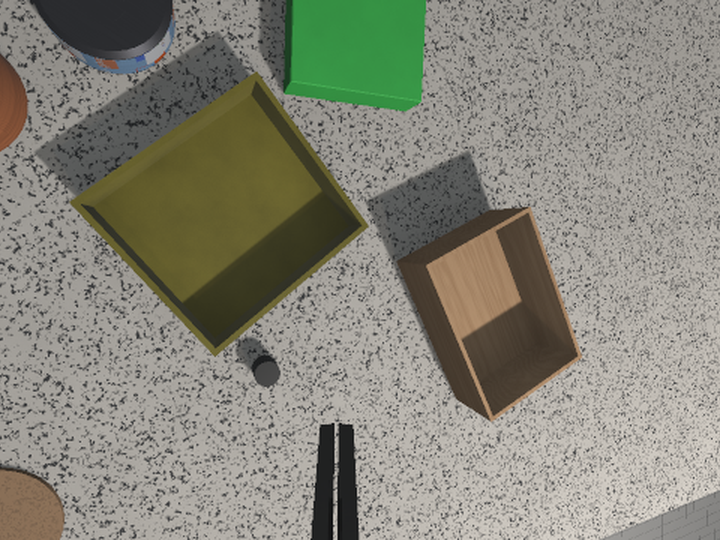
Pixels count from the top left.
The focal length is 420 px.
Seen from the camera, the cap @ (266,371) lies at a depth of 0.34 meters.
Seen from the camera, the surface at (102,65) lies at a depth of 0.28 meters.
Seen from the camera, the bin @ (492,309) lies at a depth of 0.44 meters.
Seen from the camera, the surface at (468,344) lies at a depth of 0.43 meters.
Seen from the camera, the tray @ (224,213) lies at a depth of 0.34 meters.
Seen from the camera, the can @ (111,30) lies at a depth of 0.27 meters.
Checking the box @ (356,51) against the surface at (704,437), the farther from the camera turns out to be the surface at (704,437).
